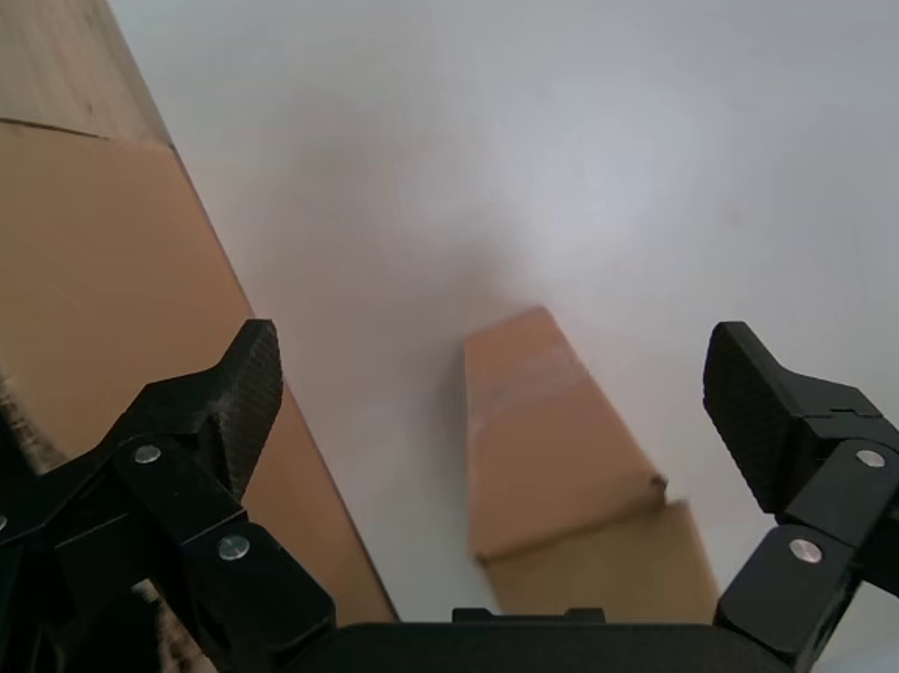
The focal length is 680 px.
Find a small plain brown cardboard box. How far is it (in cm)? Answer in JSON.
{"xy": [582, 544], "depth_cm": 15.7}
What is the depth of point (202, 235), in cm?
37.5
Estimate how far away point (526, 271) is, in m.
0.397
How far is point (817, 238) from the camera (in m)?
0.395
